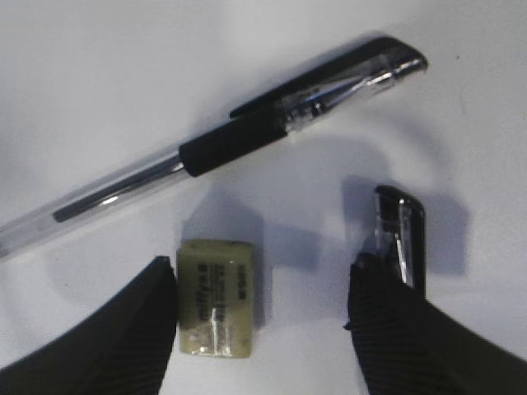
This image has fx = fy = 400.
The small pale yellow eraser is how far from the camera? No need to be exact. Reply in plain English.
The small pale yellow eraser sits about 0.12 metres away.
how long is the small pale yellow eraser actually, not in the image
No need to be exact. Reply in plain English.
About 0.03 metres, I think.
What would you say the width of the small pale yellow eraser is? No need to be exact. Reply in plain English.
Probably around 0.02 metres.
